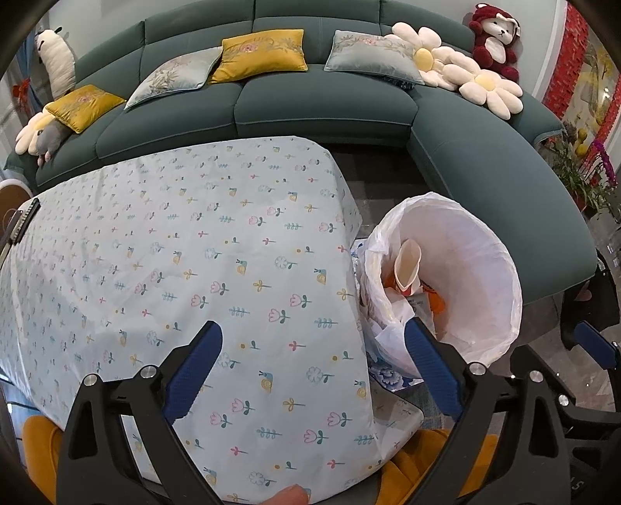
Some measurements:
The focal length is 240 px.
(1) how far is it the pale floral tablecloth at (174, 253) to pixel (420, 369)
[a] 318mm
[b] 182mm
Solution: a
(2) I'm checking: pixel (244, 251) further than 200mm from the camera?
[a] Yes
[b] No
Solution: a
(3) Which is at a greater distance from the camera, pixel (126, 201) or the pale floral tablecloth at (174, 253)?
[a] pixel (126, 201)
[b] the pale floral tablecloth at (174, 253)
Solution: a
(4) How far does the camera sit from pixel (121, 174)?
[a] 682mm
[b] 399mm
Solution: b
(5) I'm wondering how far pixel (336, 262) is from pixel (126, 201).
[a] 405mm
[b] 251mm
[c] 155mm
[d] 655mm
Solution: a
